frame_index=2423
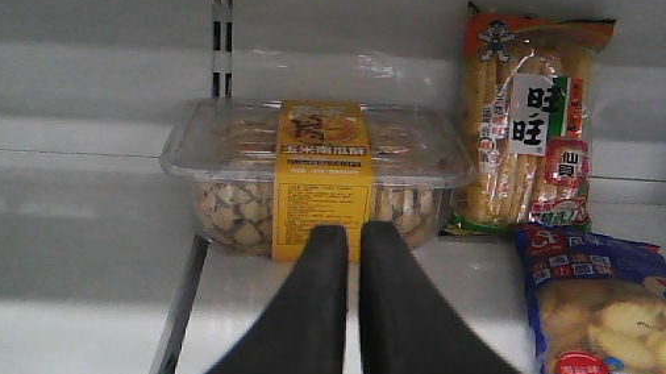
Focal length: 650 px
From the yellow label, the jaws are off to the right as seen in the photo.
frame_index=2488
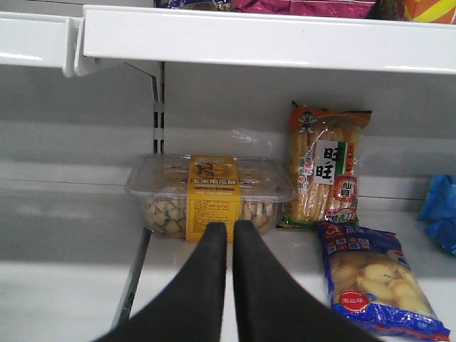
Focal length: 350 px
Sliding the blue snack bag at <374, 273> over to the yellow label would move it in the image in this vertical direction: up.
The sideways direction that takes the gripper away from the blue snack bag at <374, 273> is left.
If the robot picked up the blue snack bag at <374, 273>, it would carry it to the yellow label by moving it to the left in the frame.
